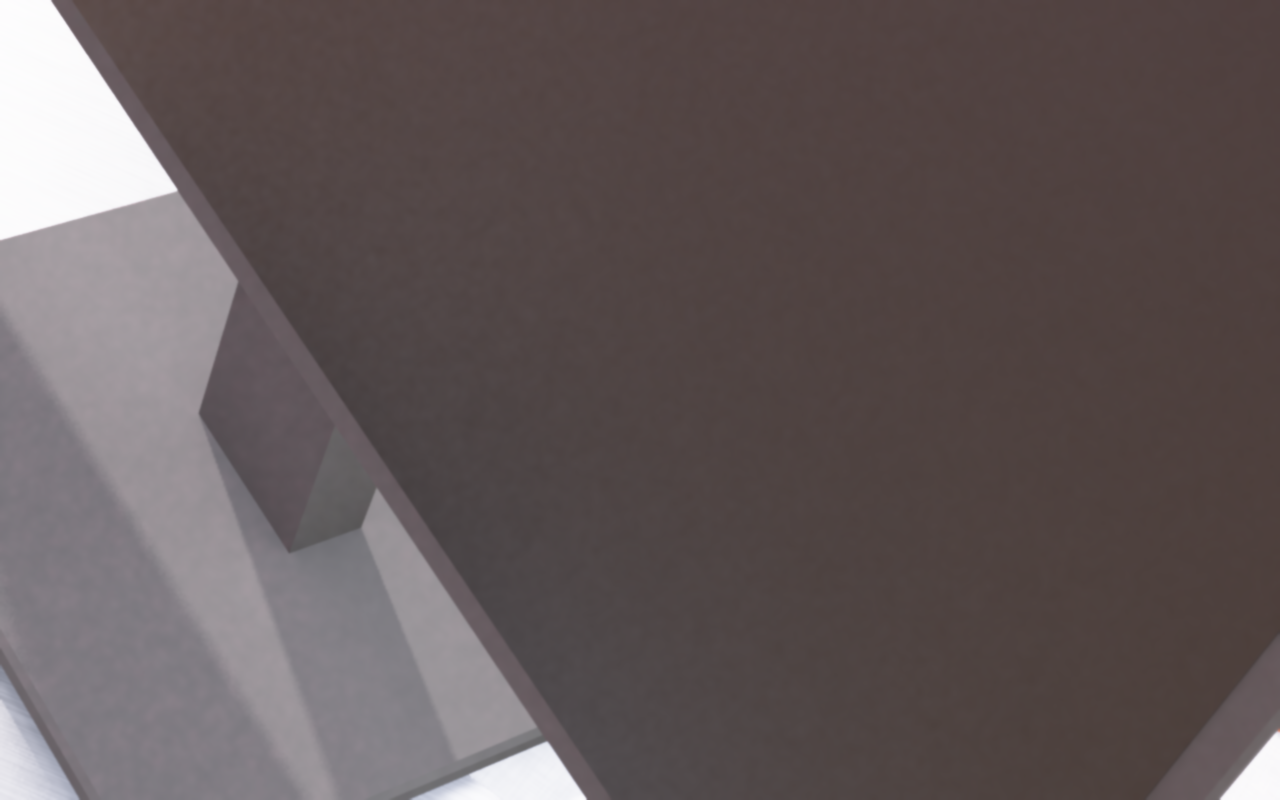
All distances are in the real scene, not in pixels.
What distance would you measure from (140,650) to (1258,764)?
13.96 inches

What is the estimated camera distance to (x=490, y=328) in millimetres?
734

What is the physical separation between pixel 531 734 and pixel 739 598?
200 mm

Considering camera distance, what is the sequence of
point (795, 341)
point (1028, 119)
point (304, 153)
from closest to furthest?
point (1028, 119) < point (795, 341) < point (304, 153)

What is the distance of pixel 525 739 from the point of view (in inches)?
34.05

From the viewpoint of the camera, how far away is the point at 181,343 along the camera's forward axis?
3.006 feet

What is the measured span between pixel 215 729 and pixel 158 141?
166 mm

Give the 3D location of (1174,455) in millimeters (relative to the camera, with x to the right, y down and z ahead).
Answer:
(98, 10, 554)

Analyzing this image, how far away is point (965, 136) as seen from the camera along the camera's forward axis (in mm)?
575

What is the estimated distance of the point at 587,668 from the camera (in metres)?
0.743

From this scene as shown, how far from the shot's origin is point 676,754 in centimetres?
72.1

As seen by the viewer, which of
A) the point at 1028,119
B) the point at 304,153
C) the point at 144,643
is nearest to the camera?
the point at 1028,119

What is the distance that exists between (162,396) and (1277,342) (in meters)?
0.454

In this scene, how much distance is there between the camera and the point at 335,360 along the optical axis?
802 mm

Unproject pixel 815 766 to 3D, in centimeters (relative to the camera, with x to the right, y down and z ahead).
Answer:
(3.9, 8.2, 67.5)

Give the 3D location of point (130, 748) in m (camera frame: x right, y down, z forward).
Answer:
(-0.139, 0.095, 0.823)

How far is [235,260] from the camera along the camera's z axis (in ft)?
2.733

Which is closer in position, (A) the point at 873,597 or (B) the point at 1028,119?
(B) the point at 1028,119

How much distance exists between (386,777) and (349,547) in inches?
3.08

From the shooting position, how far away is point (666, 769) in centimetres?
72.6

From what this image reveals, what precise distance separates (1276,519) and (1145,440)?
32 mm

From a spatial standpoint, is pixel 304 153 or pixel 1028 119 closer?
pixel 1028 119

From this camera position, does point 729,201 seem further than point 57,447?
No
